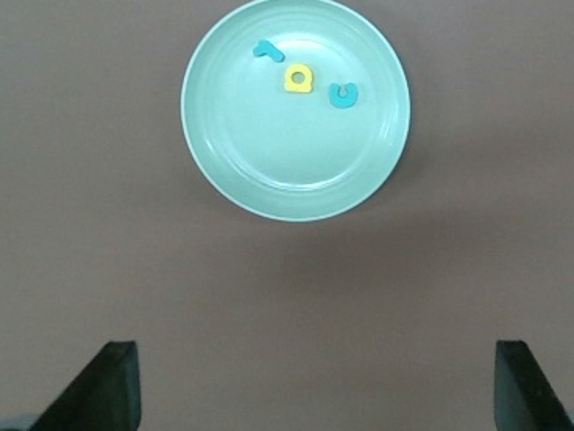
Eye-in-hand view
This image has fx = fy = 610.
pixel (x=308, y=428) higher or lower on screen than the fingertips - Lower.
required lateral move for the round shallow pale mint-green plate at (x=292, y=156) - Left.
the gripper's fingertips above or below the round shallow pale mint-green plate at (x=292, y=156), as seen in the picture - Below.
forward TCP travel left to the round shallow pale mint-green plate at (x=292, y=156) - 382 mm.
